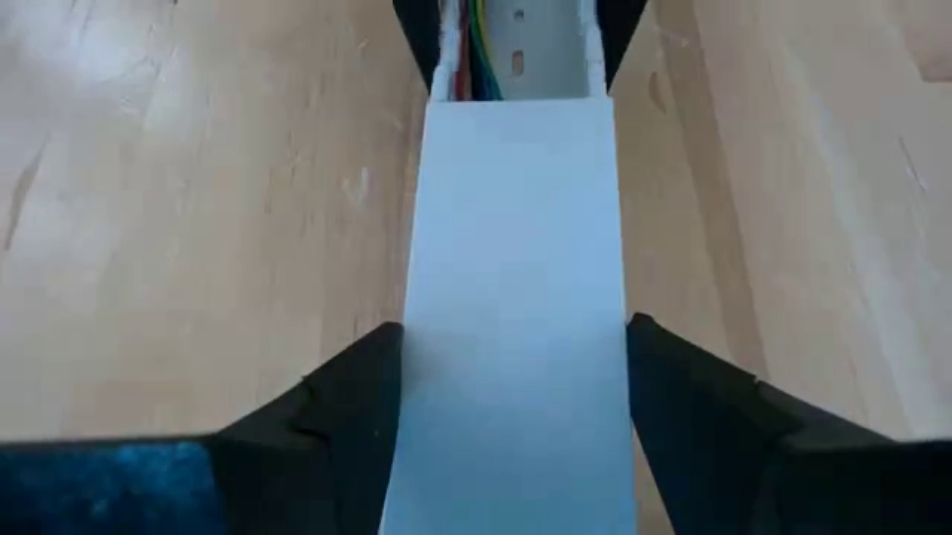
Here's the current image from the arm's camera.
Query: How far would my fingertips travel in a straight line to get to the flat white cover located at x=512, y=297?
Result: I'd put it at 1.6 centimeters.
